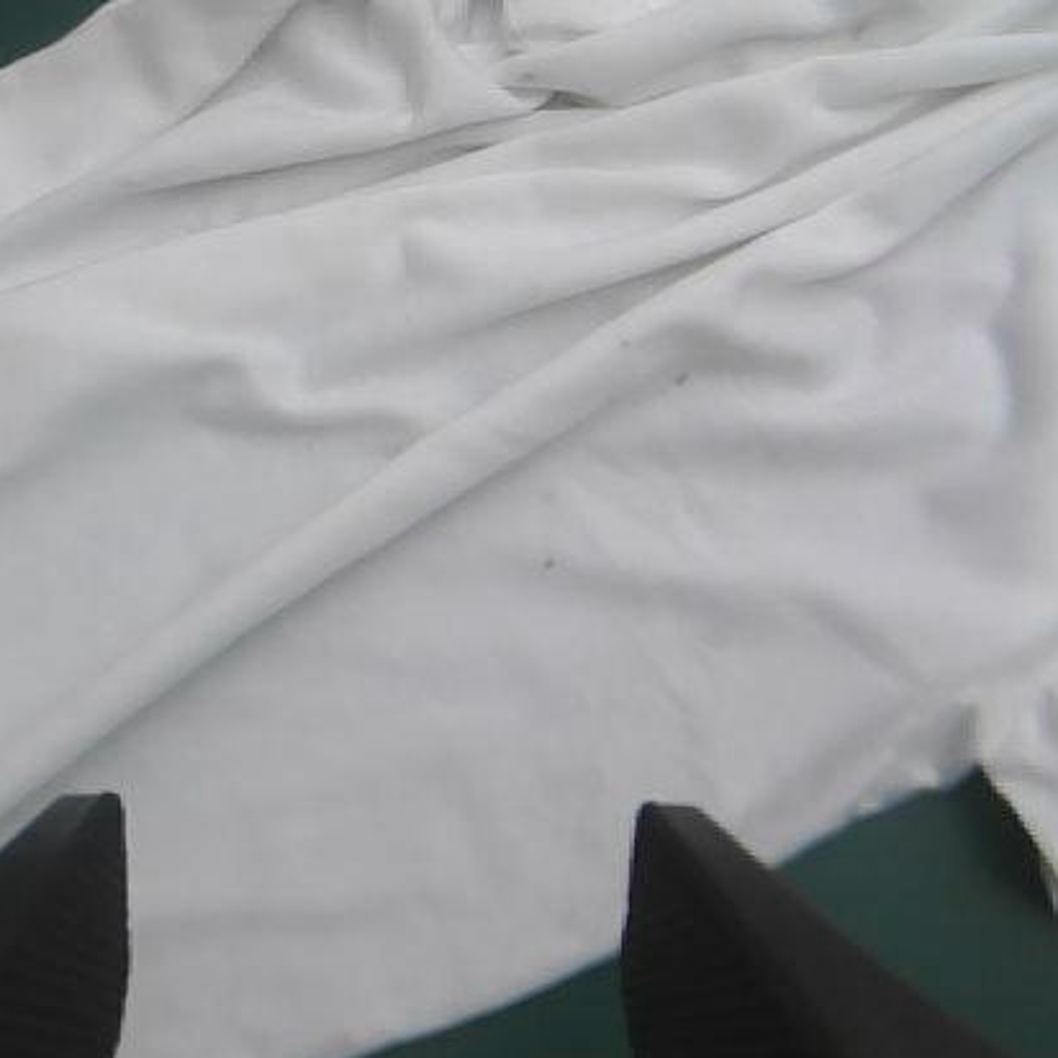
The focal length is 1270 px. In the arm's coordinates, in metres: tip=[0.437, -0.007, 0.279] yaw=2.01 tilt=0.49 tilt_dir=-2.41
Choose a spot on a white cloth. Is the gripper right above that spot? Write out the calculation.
White cloth: pixel (391, 437)
Going straight down, the gripper lands at: (476, 777)
Error right in the picture ≈ -0.023 m
Error up in the picture ≈ 0.084 m
Picture right, in the arm's axes = (cos(yaw), sin(yaw)) = (cos(2.01), sin(2.01)) = (-0.425, 0.905)
Picture up, in the arm's axes = (-sin(yaw), cos(yaw)) = (-0.905, -0.425)
Move = error right × picture right + error up × picture up = -0.023 × (-0.425, 0.905) + 0.084 × (-0.905, -0.425) = (-0.066, -0.057) m
Goal = tip + move = (0.437, -0.007) + (-0.066, -0.057) = (0.371, -0.064) m
Length of the move = √((-0.066)² + (-0.057)²) = 0.087 m
Lined up (within 0.02 m)? 0.087 ≥ 0.02, so no
